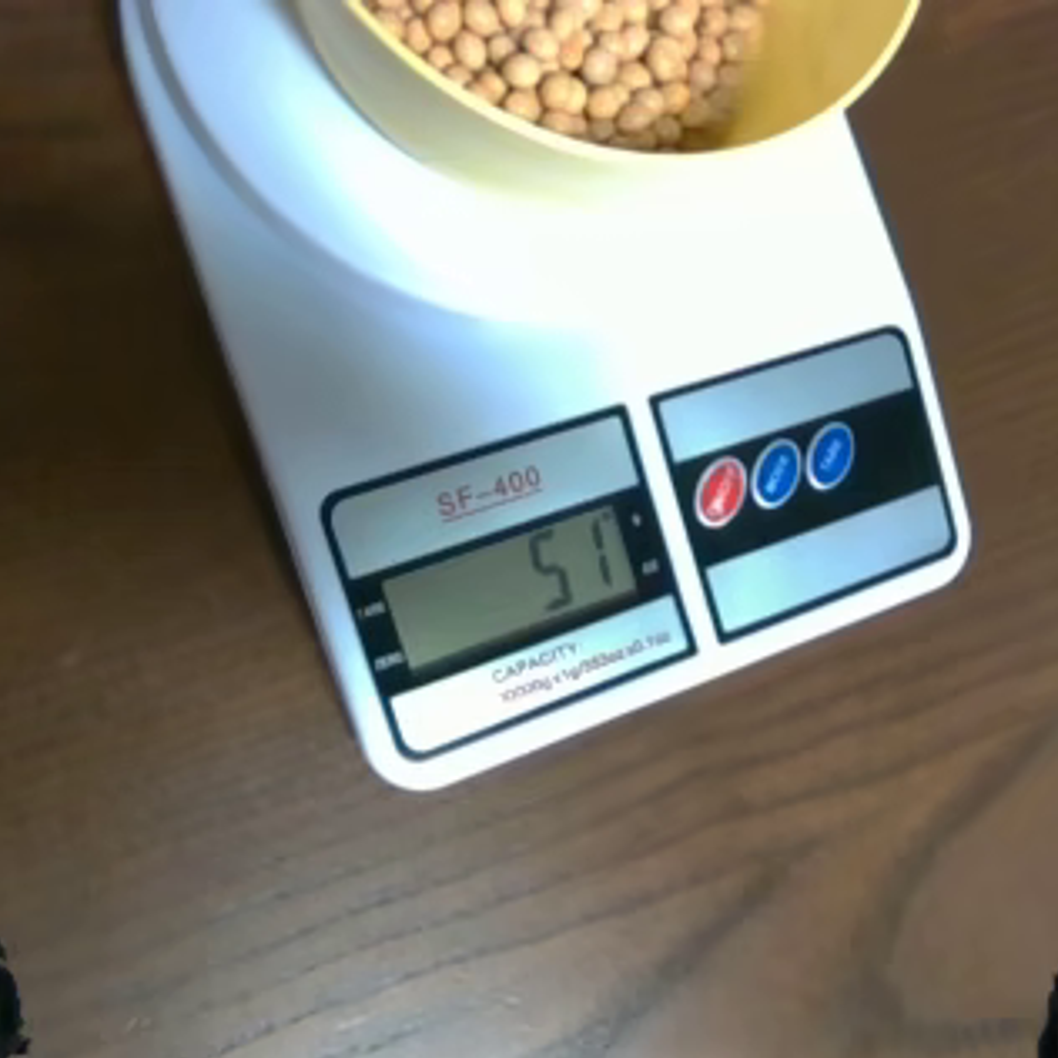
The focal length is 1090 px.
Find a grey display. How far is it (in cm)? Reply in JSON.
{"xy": [510, 587], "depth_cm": 22.0}
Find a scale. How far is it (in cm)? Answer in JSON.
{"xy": [590, 403], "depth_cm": 22.5}
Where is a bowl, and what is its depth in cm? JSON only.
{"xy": [815, 55], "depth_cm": 20.2}
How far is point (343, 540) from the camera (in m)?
0.21
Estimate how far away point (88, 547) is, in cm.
21.5
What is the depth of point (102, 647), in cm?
21.4
